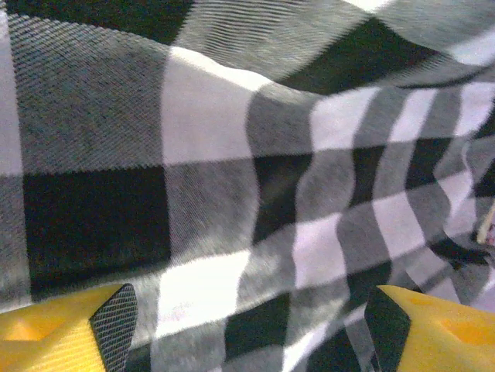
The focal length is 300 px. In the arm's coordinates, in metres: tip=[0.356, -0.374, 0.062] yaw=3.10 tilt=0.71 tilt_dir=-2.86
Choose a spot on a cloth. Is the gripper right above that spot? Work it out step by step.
Cloth: pixel (257, 162)
Where the gripper would land: (194, 238)
Gap right in the picture ≈ 0.034 m
Gap up in the picture ≈ 0.026 m
Picture right, in the arm's axes = (cos(yaw), sin(yaw)) = (cos(3.10), sin(3.10)) = (-0.999, 0.042)
Picture up, in the arm's axes = (-sin(yaw), cos(yaw)) = (-0.042, -0.999)
Move = gap right × picture right + gap up × picture up = 0.034 × (-0.999, 0.042) + 0.026 × (-0.042, -0.999) = (-0.035, -0.025) m
New position = tip + move = (0.356, -0.374) + (-0.035, -0.025) = (0.321, -0.399) m
Distance to move = √((-0.035)² + (-0.025)²) = 0.043 m
Lined up (within 0.02 m)? 0.043 ≥ 0.02, so no
